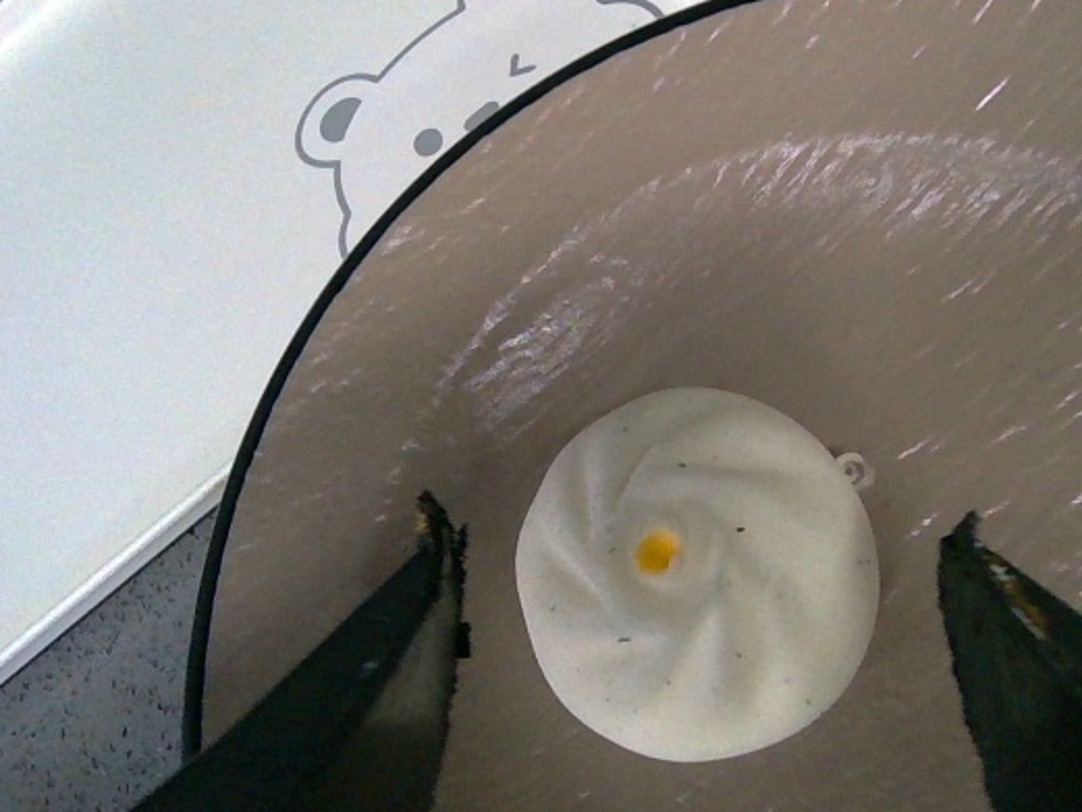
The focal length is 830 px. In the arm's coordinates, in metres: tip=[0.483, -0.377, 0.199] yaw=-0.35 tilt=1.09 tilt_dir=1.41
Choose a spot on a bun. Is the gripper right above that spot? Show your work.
Bun: pixel (698, 576)
Going straight down, the gripper lands at: (723, 604)
Gap right in the image ≈ -0.004 m
Gap up in the image ≈ 0.004 m
Image right, in the arm's axes = (cos(yaw), sin(yaw)) = (cos(-0.35), sin(-0.35)) = (0.939, -0.343)
Image up, in the arm's axes = (-sin(yaw), cos(yaw)) = (0.343, 0.939)
Move = gap right × image right + gap up × image up = -0.004 × (0.939, -0.343) + 0.004 × (0.343, 0.939) = (-0.002, 0.005) m
New position = tip + move = (0.483, -0.377) + (-0.002, 0.005) = (0.481, -0.372) m
Length of the move = √((-0.002)² + 0.005²) = 0.005 m
Lined up (within 0.02 m)? 0.005 < 0.02, so yes
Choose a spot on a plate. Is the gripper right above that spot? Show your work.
Plate: pixel (993, 252)
Going straight down, the gripper lands at: (723, 604)
Gap right in the image ≈ 0.049 m
Gap up in the image ≈ 0.062 m
Image right, in the arm's axes = (cos(yaw), sin(yaw)) = (cos(-0.35), sin(-0.35)) = (0.939, -0.343)
Image up, in the arm's axes = (-sin(yaw), cos(yaw)) = (0.343, 0.939)
Move = gap right × image right + gap up × image up = 0.049 × (0.939, -0.343) + 0.062 × (0.343, 0.939) = (0.067, 0.041) m
New position = tip + move = (0.483, -0.377) + (0.067, 0.041) = (0.550, -0.336) m
Length of the move = √(0.067² + 0.041²) = 0.079 m
Lined up (within 0.02 m)? 0.079 ≥ 0.02, so no
